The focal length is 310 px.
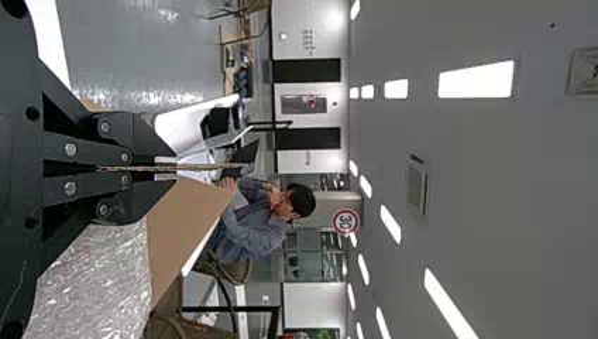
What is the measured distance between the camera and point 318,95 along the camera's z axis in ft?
32.802

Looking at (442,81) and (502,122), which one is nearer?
(502,122)

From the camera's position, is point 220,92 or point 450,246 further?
point 220,92

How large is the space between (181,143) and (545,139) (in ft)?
7.258

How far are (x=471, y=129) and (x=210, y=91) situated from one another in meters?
2.908

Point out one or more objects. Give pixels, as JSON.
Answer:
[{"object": "bubble wrap", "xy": [95, 287]}]

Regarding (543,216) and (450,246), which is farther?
(450,246)

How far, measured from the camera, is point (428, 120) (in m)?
3.811

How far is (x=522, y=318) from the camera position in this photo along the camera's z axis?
7.341ft

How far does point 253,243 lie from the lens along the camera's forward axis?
1.729 metres

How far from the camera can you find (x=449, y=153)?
3.285m

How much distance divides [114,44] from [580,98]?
2.809 meters

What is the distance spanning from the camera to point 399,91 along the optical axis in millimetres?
4829

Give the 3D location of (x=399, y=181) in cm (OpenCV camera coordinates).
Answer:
(162.2, 22.0, 494.3)

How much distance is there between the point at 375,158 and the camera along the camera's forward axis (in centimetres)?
653.2

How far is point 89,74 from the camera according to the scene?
172.0 centimetres

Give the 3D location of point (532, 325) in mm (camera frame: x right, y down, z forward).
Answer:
(1650, 1119, 2146)

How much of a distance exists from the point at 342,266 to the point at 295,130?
5.302m
